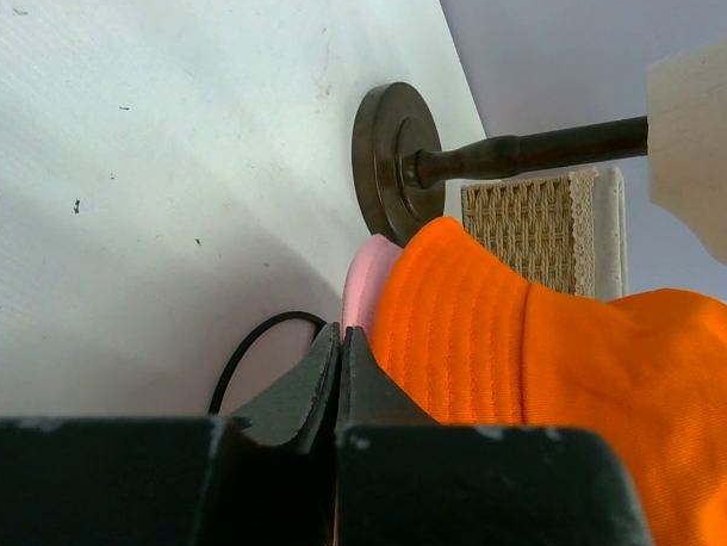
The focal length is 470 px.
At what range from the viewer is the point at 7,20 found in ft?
0.548

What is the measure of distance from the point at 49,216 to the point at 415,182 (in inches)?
11.51

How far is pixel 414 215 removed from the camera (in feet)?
1.353

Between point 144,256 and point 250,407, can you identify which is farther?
point 144,256

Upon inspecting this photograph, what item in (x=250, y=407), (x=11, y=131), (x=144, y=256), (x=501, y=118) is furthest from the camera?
(x=501, y=118)

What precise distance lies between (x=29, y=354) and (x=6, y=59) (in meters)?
0.106

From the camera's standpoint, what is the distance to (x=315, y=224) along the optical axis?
12.84 inches

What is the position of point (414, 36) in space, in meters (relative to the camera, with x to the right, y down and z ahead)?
(0.052, -0.244, 0.484)

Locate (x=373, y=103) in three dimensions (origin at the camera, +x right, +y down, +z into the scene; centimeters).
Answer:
(0.8, -13.6, 37.8)

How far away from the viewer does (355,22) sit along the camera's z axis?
1.254ft

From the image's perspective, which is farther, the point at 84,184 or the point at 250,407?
the point at 84,184

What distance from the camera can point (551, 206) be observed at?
1.797ft

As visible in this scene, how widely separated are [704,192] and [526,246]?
27.7 centimetres

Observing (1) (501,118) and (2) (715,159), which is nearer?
(2) (715,159)

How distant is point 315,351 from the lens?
4.58 inches

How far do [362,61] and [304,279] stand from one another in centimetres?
20.0

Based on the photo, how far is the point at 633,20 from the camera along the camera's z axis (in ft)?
1.732

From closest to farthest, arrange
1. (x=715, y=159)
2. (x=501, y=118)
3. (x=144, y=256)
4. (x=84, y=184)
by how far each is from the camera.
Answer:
(x=84, y=184) < (x=144, y=256) < (x=715, y=159) < (x=501, y=118)

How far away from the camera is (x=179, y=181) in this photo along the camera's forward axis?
0.228 m

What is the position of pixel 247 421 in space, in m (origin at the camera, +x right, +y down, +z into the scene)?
(-0.018, 0.024, 0.074)

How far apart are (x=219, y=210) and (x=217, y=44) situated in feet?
0.294

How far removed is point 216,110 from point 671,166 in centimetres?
28.1

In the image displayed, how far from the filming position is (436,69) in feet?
1.772
